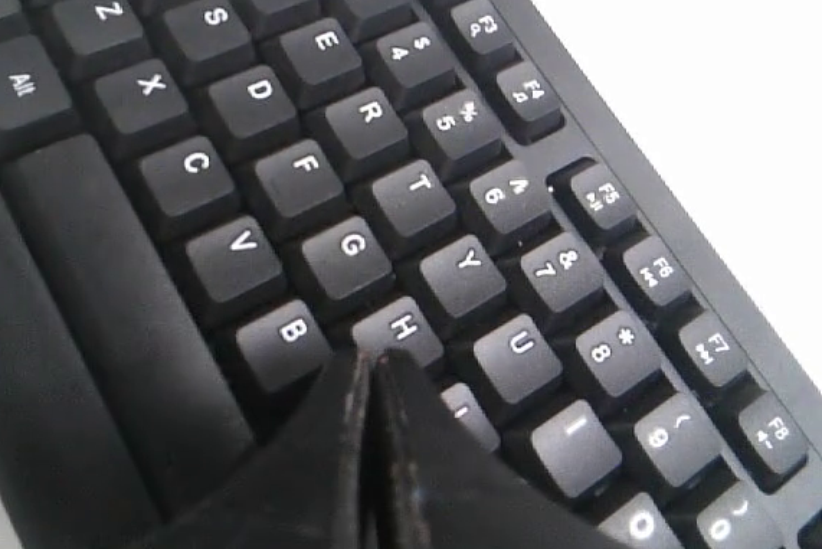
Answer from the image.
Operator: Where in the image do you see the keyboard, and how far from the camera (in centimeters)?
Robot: column 261, row 95, 14.5 cm
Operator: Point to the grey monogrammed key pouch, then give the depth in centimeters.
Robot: The camera can't see the grey monogrammed key pouch from here.
